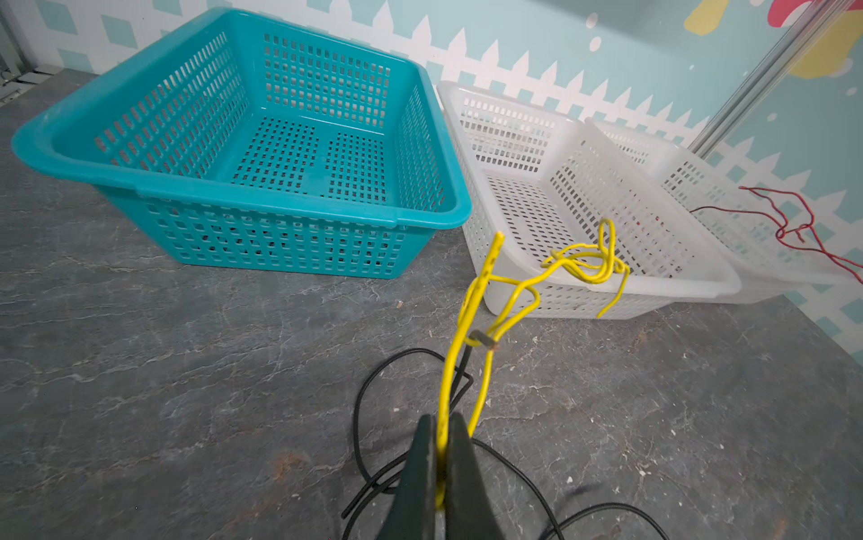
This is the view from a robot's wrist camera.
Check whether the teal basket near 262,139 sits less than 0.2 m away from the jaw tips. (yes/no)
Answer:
no
